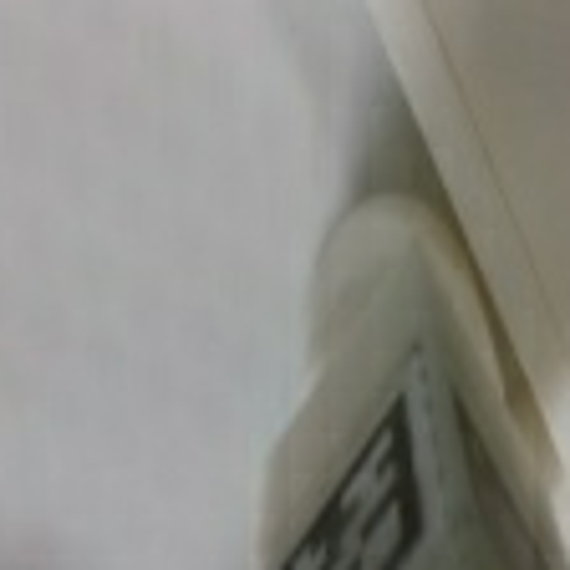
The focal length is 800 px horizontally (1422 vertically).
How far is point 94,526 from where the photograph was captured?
15.8 cm

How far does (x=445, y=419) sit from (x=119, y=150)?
0.265 feet

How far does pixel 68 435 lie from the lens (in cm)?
15.5

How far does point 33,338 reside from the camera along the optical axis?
0.152 m

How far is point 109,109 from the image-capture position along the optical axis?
5.68 inches

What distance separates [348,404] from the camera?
104 millimetres

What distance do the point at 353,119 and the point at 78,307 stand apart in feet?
0.175

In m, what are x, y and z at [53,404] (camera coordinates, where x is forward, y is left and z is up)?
(0.154, 0.042, -0.013)

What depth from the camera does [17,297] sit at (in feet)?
0.496

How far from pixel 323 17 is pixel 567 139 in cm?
4.5

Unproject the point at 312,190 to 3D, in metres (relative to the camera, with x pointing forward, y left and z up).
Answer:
(0.144, -0.005, 0.009)

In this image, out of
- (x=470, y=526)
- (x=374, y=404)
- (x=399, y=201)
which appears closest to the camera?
(x=470, y=526)

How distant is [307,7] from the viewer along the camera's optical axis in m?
0.138

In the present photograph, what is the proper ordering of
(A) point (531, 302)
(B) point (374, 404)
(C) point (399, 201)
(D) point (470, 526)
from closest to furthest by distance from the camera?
(D) point (470, 526)
(B) point (374, 404)
(A) point (531, 302)
(C) point (399, 201)

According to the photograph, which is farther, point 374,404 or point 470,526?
point 374,404

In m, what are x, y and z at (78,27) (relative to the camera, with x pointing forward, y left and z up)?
(0.142, 0.034, 0.024)

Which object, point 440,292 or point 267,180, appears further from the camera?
point 267,180

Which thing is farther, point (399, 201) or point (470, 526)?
point (399, 201)

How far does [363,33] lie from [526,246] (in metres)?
0.038

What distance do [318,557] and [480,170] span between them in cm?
4.4

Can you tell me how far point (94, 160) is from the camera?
14.6 cm

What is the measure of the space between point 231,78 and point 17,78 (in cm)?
3.6

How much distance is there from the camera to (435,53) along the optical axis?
113 millimetres
